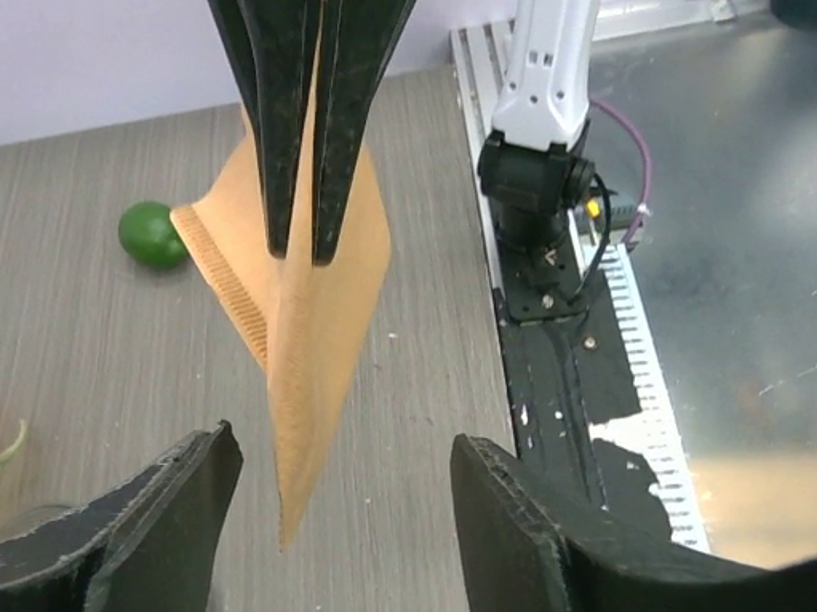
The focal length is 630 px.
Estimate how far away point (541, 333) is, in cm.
57.2
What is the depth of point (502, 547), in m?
0.101
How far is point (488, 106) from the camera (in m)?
0.700
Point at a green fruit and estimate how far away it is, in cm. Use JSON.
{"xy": [149, 238], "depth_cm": 63.6}
